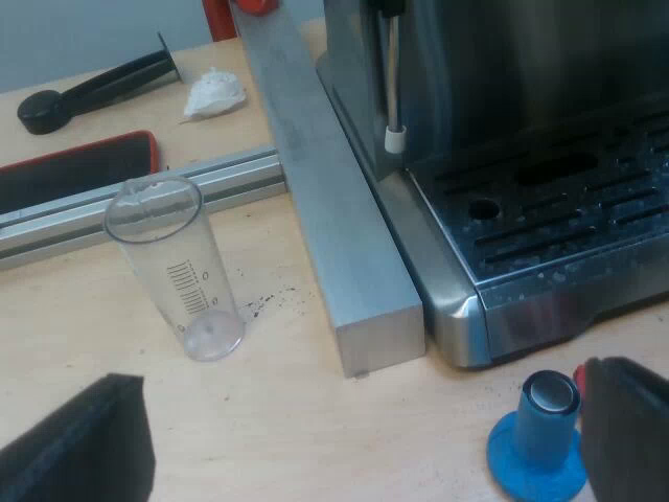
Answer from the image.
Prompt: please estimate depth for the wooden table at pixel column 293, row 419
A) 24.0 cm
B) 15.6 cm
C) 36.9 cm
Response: C)

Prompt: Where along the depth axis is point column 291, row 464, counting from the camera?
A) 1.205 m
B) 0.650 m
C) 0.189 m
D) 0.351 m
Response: D)

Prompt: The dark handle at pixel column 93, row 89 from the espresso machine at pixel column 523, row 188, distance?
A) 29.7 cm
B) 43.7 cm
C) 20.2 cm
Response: B)

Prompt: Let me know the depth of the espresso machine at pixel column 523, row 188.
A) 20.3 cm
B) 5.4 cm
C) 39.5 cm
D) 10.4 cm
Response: C)

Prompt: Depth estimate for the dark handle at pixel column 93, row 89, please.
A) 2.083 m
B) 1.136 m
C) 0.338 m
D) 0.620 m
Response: D)

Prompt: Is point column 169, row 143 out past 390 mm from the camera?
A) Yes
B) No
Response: A)

